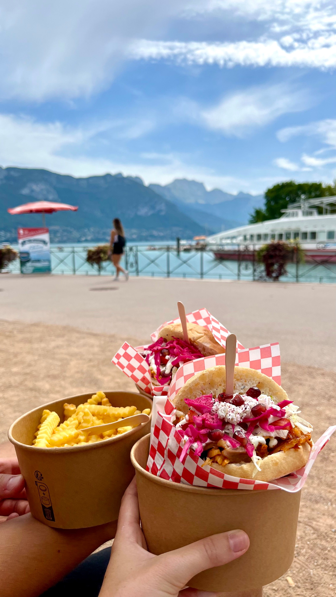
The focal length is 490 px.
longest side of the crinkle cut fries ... 13 cm
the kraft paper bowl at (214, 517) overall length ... 13 cm
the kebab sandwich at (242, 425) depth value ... 41 cm
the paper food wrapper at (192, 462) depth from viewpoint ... 38 cm
